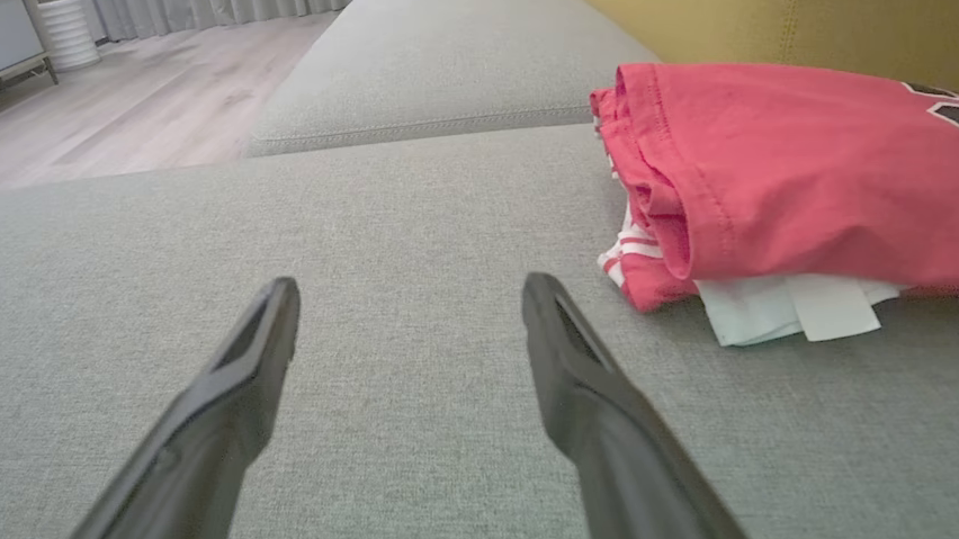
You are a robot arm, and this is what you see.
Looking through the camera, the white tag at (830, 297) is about twenty-one centimetres away.
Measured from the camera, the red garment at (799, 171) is twenty-two centimetres away.
